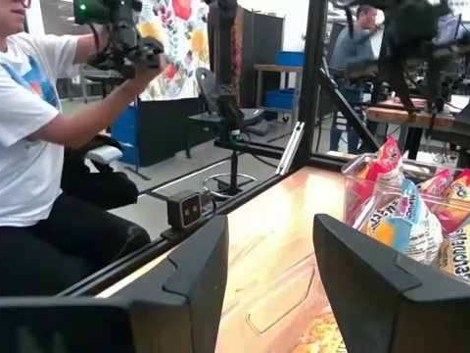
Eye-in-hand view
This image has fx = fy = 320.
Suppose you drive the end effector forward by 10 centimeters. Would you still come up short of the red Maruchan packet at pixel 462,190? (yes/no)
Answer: Yes.
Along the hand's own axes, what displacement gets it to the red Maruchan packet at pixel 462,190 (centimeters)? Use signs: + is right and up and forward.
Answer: 28.3, -10.9, 29.2
